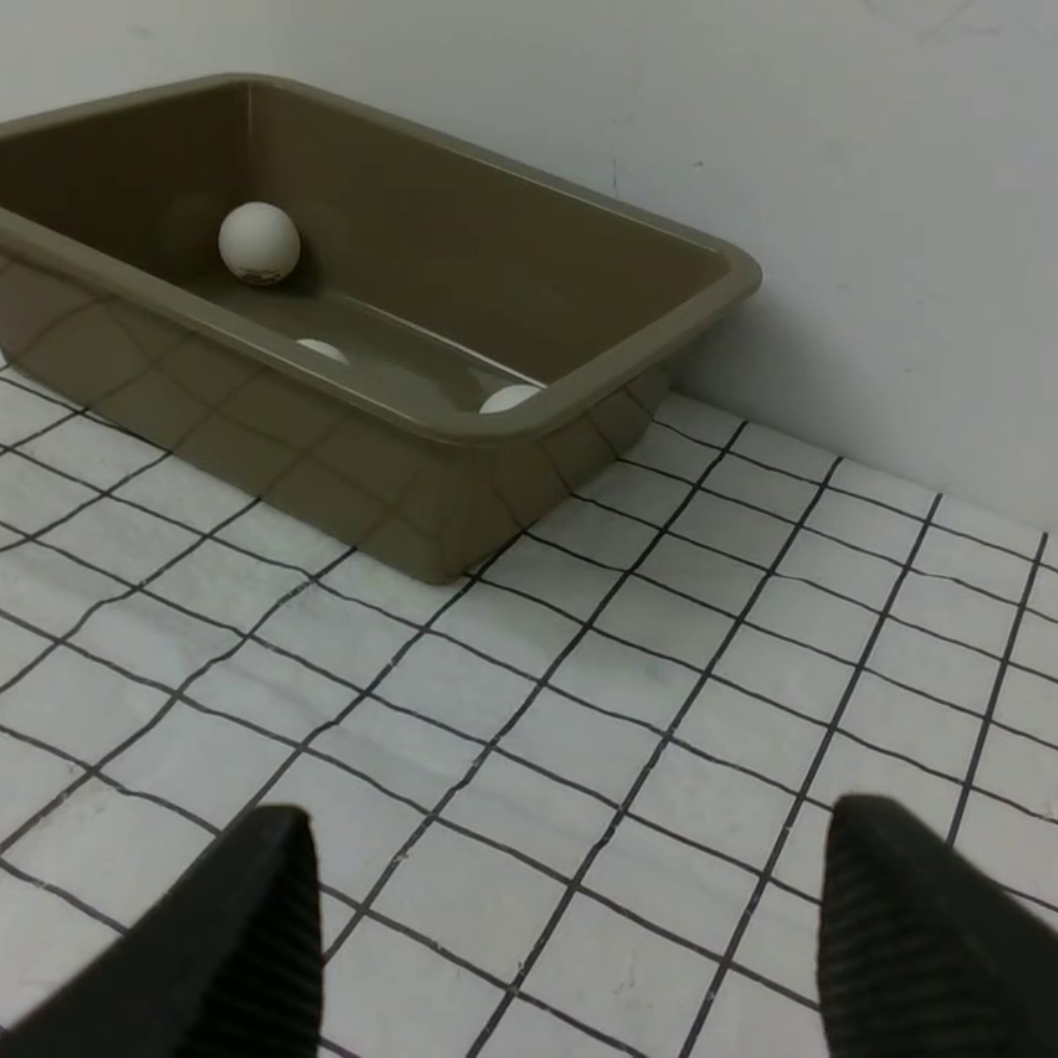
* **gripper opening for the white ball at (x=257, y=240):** 40 millimetres
